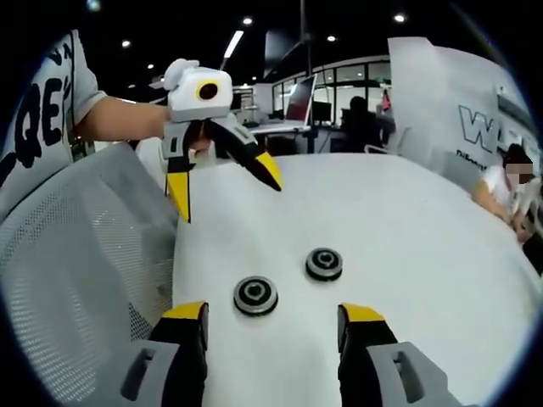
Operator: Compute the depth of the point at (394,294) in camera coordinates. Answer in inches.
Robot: 6.2
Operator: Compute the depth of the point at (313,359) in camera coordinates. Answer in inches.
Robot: 4.5
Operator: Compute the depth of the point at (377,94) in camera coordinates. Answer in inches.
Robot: 73.9
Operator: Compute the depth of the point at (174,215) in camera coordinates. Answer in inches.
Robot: 12.2
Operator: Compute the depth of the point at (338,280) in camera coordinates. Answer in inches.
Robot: 7.4
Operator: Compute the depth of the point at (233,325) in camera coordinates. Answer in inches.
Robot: 5.8
